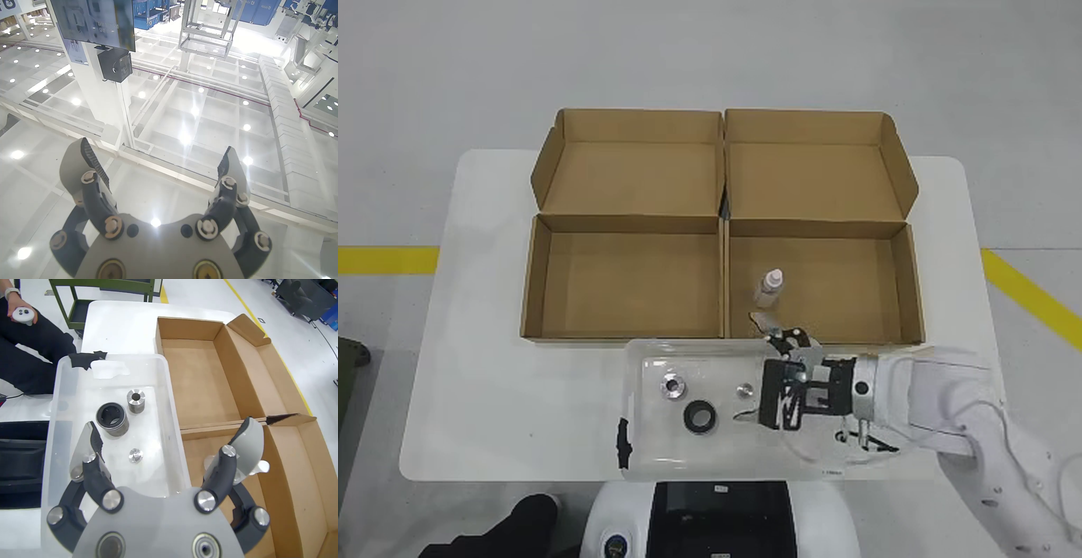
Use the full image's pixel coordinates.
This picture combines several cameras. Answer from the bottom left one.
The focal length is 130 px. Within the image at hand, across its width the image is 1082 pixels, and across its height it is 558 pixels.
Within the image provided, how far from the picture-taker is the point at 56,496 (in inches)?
6.58

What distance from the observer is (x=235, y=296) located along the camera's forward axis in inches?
73.76

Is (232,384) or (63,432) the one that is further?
(232,384)

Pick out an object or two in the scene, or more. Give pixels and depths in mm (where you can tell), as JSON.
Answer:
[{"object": "clear bin", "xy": [131, 356]}, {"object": "steel bushing", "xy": [136, 402], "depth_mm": 259}, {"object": "black-lined bearing", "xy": [112, 419]}, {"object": "small metal disc", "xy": [136, 455]}]

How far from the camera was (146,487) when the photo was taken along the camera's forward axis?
25.3 cm

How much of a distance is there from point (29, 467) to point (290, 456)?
2.869 feet

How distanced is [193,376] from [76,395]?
0.980 feet

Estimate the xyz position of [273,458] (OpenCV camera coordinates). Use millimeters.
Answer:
(234, 98, 256)

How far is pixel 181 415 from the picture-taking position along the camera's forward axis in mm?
315

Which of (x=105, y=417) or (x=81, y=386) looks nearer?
(x=105, y=417)

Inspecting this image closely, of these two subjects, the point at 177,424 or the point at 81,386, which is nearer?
the point at 177,424

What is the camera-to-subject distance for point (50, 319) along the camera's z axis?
1.138 m

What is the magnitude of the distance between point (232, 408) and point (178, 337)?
279 mm

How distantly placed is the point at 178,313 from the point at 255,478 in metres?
0.584

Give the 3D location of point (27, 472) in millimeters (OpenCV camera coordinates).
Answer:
(-554, 242, 465)

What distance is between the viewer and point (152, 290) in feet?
2.690

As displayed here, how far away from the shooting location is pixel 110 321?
403 mm

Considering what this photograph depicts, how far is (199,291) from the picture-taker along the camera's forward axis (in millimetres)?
1729
